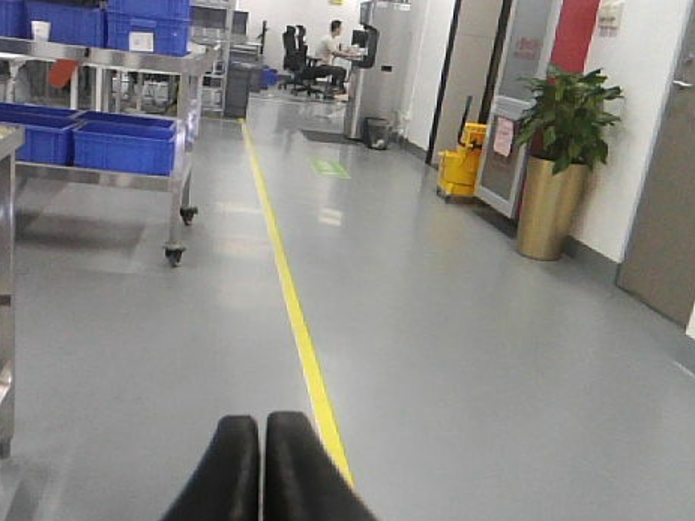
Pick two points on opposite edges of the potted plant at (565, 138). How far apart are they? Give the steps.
True size ≈ 95.2 cm
Edge pixels: (543, 258), (578, 72)
Apparent size = √((578 − 543)² + (258 − 72)²) = 189 px
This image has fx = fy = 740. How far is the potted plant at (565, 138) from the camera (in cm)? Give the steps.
Depth = focal length × true size / apparent size = 740 × 95.2 / 189 = 372.7 cm
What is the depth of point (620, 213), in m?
3.615
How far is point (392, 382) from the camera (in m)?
2.346
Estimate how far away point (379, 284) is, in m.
3.272
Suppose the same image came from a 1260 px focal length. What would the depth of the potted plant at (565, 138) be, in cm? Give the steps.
Depth = focal length × true size / apparent size = 1260 × 95.2 / 189 = 634.7 cm
